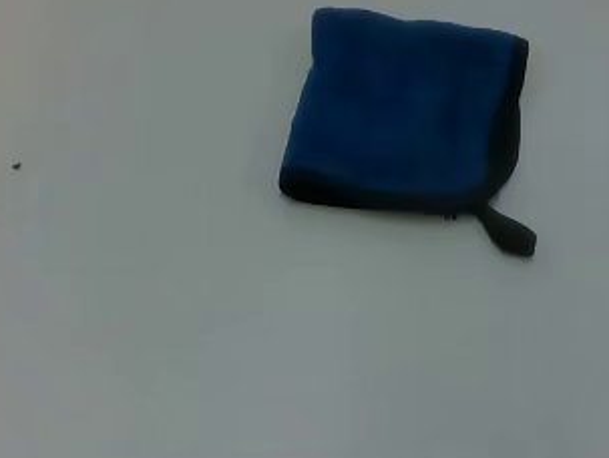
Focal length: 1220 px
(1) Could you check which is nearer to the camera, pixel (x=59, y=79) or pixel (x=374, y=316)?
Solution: pixel (x=374, y=316)
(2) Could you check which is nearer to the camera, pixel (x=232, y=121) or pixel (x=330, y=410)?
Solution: pixel (x=330, y=410)
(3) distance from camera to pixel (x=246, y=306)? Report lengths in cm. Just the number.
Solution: 54.7
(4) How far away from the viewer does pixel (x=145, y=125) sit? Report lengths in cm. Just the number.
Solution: 60.8
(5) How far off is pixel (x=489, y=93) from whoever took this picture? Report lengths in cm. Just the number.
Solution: 60.0
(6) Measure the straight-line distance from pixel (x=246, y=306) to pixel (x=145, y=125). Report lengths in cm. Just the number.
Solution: 11.7
